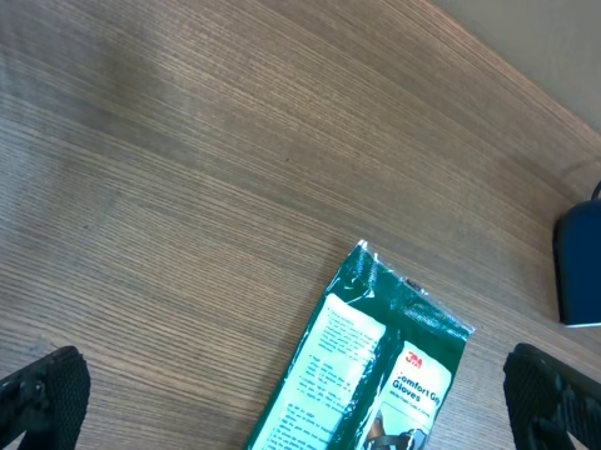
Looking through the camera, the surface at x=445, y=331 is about 33 cm away.
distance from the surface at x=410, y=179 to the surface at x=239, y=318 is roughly 18 cm
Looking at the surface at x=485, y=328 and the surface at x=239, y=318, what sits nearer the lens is the surface at x=239, y=318.
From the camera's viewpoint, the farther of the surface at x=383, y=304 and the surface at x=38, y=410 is the surface at x=383, y=304.
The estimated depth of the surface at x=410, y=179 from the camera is 34 cm.
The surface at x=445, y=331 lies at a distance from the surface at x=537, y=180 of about 19 cm.
